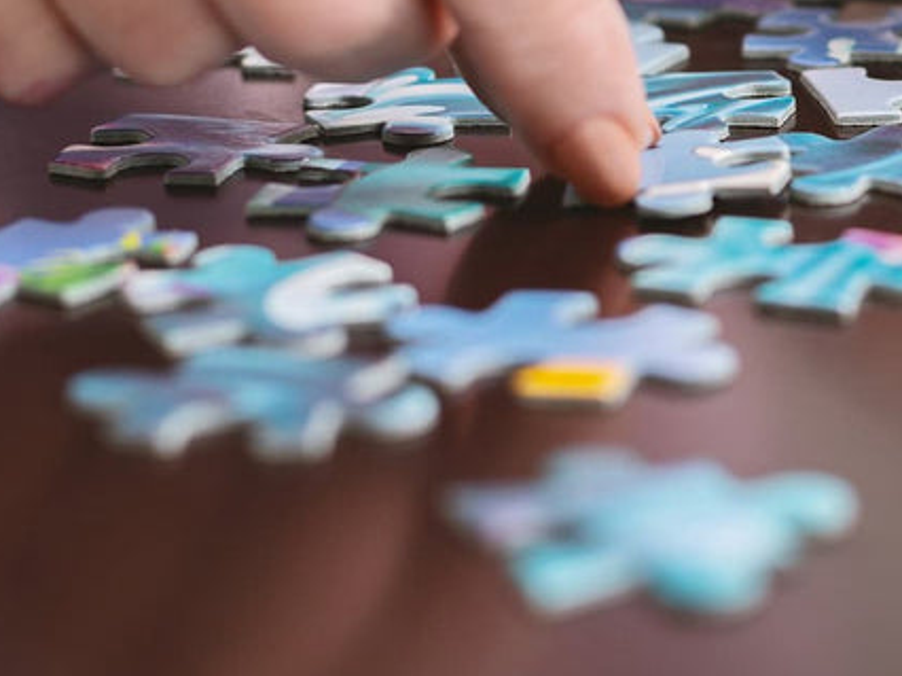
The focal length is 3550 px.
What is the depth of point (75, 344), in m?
0.28
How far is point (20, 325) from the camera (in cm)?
28.1
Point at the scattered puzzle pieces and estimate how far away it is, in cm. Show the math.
Location: (651, 528)
Opposite edges: (464, 528), (852, 524)
Apparent size = sqrt((852 - 464)^2 + (528 - 524)^2) = 388 px
Physical size ≈ 2.7 cm
Depth = focal length * physical size / apparent size = 3550 * 2.7 / 388 = 24.7 cm
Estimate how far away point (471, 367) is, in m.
0.27
